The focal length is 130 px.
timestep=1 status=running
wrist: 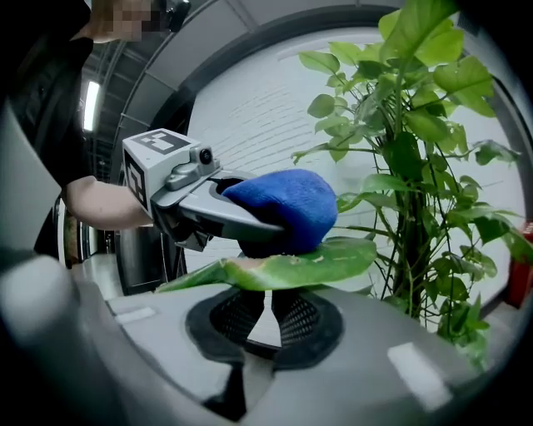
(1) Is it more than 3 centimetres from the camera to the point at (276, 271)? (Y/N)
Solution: Y
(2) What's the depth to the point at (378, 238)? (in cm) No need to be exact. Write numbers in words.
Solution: forty-nine centimetres
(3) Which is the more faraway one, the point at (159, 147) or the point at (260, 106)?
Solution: the point at (260, 106)
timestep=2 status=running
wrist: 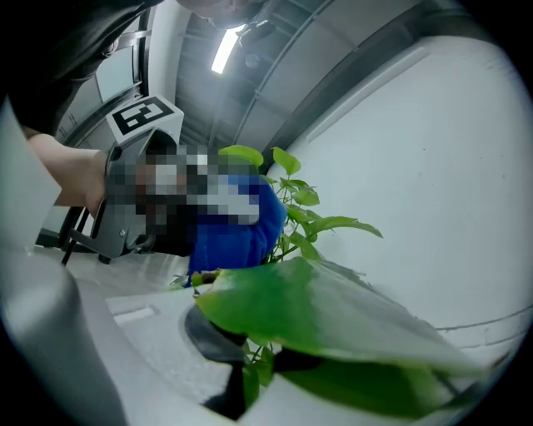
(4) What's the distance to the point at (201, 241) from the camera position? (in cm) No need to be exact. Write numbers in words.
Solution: ten centimetres
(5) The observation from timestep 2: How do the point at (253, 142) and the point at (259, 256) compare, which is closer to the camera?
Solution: the point at (259, 256)
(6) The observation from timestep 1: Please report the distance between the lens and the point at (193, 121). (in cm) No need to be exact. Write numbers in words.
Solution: one hundred thirty-one centimetres
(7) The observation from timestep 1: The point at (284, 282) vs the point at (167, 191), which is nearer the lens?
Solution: the point at (284, 282)
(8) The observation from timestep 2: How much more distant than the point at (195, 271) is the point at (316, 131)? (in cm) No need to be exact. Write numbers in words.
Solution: one hundred sixteen centimetres
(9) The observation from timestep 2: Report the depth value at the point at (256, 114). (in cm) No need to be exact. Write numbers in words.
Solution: one hundred sixty centimetres
